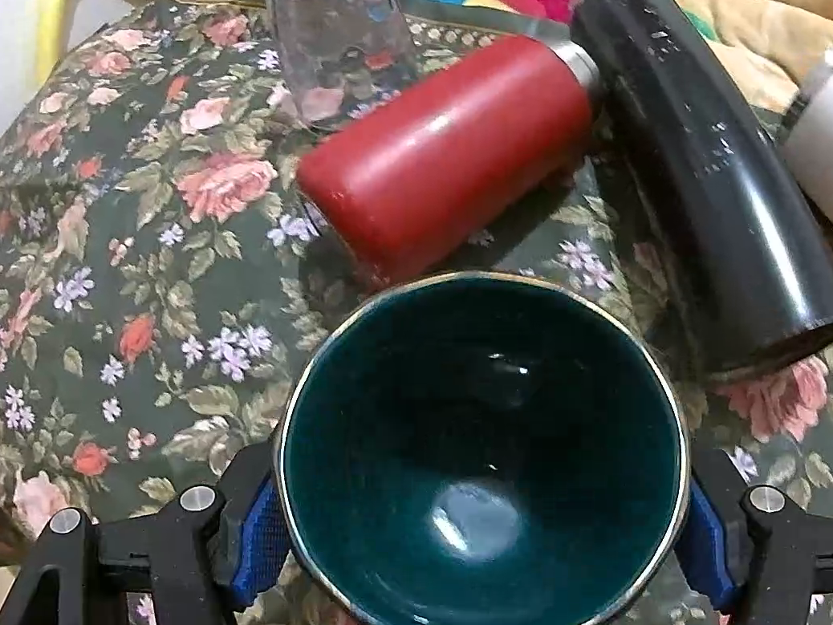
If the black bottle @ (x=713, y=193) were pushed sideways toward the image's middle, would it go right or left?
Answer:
Left
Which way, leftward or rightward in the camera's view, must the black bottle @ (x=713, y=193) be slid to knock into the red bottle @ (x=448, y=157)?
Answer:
Leftward
